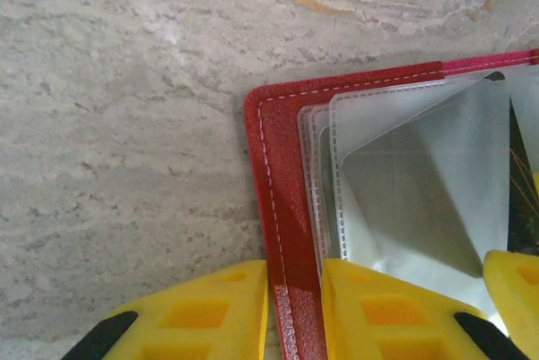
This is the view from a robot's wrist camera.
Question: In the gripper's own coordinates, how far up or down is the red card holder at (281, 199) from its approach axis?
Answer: up by 20mm

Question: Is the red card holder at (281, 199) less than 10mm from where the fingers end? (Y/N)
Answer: N

